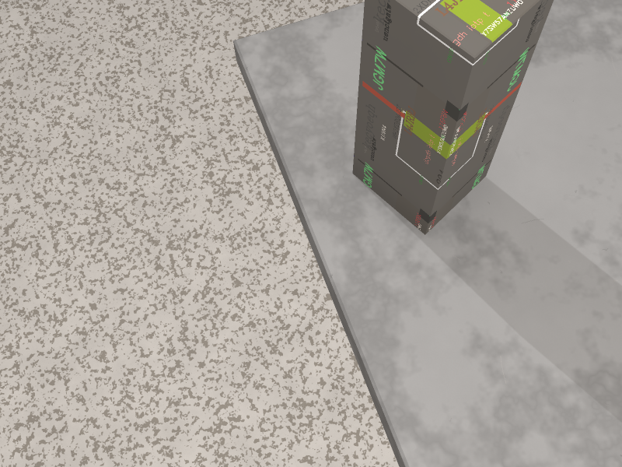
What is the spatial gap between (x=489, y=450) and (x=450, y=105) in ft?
0.727

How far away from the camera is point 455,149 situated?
0.457 m

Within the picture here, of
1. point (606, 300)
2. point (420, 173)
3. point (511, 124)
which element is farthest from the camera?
point (511, 124)

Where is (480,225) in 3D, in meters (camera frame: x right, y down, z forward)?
(0.122, -0.006, 0.555)

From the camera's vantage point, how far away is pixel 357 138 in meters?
0.527

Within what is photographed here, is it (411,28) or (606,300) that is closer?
(411,28)

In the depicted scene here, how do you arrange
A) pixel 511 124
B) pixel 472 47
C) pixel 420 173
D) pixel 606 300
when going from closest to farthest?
pixel 472 47
pixel 420 173
pixel 606 300
pixel 511 124

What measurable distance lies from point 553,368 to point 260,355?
838 millimetres

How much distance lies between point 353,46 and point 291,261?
77.9cm

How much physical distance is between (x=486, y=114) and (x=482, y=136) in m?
0.030

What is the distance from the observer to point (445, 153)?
0.453 metres

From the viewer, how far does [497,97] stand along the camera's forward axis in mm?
449

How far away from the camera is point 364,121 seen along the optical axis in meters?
0.502

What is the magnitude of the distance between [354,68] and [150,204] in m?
0.882

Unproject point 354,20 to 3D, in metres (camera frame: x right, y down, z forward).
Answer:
(0.036, -0.176, 0.637)

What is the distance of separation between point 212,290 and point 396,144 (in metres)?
0.906

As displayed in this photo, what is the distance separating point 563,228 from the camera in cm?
55.3

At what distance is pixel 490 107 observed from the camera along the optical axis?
0.453m

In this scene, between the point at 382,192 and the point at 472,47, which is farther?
the point at 382,192

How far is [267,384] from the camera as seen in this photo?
4.204ft

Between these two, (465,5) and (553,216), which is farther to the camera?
(553,216)

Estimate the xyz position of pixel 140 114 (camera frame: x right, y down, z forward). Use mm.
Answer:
(-335, -234, 1515)

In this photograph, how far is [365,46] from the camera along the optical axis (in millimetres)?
438
